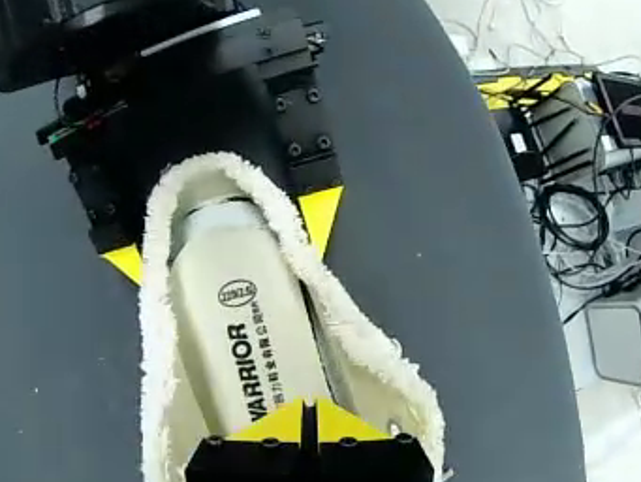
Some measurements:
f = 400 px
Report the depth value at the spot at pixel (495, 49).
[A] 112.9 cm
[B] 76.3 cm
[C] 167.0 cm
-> [A]
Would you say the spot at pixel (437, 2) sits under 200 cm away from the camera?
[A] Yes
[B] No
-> [A]
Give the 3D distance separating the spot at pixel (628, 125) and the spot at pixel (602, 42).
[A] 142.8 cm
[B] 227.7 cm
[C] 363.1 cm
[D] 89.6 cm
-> [D]
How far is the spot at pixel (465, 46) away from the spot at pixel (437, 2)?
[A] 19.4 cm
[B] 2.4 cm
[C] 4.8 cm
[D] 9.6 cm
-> [A]
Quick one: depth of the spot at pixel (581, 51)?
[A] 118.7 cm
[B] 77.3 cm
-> [A]
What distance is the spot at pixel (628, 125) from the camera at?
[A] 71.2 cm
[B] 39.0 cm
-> [A]
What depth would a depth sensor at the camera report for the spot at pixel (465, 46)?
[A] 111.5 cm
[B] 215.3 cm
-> [A]
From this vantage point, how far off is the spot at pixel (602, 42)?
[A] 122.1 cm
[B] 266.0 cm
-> [A]
